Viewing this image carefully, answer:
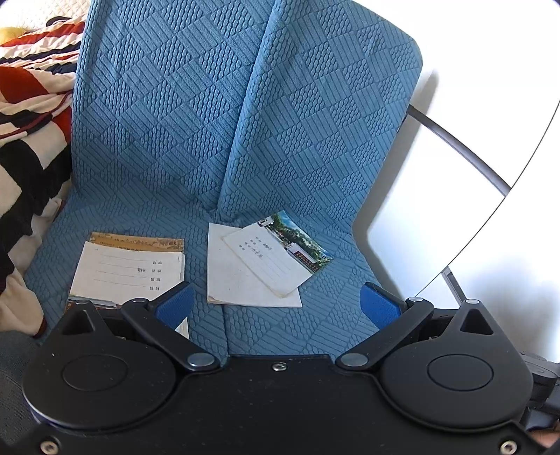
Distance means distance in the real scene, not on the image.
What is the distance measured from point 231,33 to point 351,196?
46.4cm

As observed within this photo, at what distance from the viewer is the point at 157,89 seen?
40.4 cm

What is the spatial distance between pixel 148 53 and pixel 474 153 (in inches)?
27.47

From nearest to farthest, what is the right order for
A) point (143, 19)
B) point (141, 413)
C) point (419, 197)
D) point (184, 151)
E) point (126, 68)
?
point (141, 413) < point (143, 19) < point (126, 68) < point (184, 151) < point (419, 197)

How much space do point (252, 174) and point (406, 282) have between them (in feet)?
1.561

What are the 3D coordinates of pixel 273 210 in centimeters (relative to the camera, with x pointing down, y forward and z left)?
(-2.8, 62.8, 1.3)

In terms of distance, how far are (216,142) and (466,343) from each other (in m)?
0.507

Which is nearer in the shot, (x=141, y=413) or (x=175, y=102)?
(x=141, y=413)

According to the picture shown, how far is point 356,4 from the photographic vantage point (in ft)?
1.169

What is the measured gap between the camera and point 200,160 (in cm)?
51.1

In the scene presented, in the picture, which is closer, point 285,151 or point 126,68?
point 126,68

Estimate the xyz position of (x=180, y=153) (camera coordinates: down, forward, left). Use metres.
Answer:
(-0.141, 0.493, 0.201)

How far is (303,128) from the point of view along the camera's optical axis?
50.0cm

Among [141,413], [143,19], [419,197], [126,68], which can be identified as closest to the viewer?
[141,413]

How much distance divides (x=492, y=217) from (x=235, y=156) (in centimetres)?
55.0

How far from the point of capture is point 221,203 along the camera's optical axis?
559mm

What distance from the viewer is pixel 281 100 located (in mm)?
452

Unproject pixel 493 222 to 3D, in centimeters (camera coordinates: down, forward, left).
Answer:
(-0.1, 41.4, -44.8)

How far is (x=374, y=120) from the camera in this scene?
1.714ft

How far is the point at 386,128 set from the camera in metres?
0.537

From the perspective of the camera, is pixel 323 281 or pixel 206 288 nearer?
pixel 206 288

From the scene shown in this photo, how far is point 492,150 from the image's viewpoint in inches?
16.08

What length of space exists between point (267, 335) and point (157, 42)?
0.547 metres
